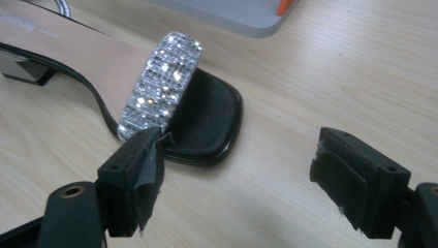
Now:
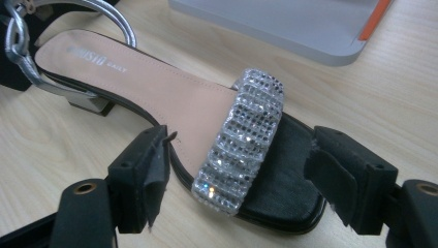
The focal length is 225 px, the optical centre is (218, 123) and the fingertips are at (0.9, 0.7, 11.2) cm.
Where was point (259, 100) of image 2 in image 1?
[175, 54]
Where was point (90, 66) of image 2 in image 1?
[19, 31]
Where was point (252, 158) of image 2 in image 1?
[166, 100]
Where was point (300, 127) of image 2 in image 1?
[218, 82]
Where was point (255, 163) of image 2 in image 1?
[169, 104]
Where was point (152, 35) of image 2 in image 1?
[94, 14]
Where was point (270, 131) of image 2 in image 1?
[183, 79]
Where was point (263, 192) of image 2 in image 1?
[183, 135]
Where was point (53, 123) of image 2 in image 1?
out of view
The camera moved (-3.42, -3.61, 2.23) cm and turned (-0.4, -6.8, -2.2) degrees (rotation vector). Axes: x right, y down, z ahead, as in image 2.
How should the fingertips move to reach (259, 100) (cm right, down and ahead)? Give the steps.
Match in image 1: (175, 54)
Lens distortion: small
With the camera's turn undone = (175, 54) rotated by (0.4, 6.8, 2.2) degrees = (205, 52)
Shift in x = 205 − 259 = -54 px
Pixels from centre = 205 − 218 = -13 px
Depth = (focal length × move right − pixels from centre × move ahead) / shift = (225 × (-3.42) − (-13) × 2.23) / (-54) = (-769.5 − (-28.99)) / (-54) = -740.51 / (-54) = 13.7 cm
Right of the camera = (x − centre x) × depth / focal length = (259 − 218) × 13.7 / 225 = 2.5 cm
Down from the camera = (y − centre y) × depth / focal length = (100 − 123) × 13.7 / 225 = -1.4 cm
From the fingertips = (right, down, depth) − fingertips = (2.5, -1.4, 13.7) − (0.9, 0.7, 11.2) = (1.6, -2.1, 2.5) cm
Would closing now pinch that exact spot? no
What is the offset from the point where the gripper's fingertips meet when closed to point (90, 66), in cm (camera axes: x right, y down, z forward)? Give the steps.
Match in image 1: (19, 31)
Lens distortion: small
With the camera's turn undone = (19, 31) rotated by (0.4, 6.8, 2.2) degrees = (65, 31)
Shift in y = 31 − 66 = -35 px
Pixels from centre = 31 − 123 = -92 px
Depth = (focal length × move down − pixels from centre × move ahead) / shift = (225 × (-3.61) − (-92) × 2.23) / (-35) = (-812.25 − (-205.16)) / (-35) = -607.09 / (-35) = 17.3 cm
Right of the camera = (x − centre x) × depth / focal length = (90 − 218) × 17.3 / 225 = -9.8 cm
Down from the camera = (y − centre y) × depth / focal length = (66 − 123) × 17.3 / 225 = -4.4 cm
From the fingertips = (right, down, depth) − fingertips = (-9.8, -4.4, 17.3) − (0.9, 0.7, 11.2) = (-10.7, -5.1, 6.1) cm
Would closing now pinch that exact spot? no
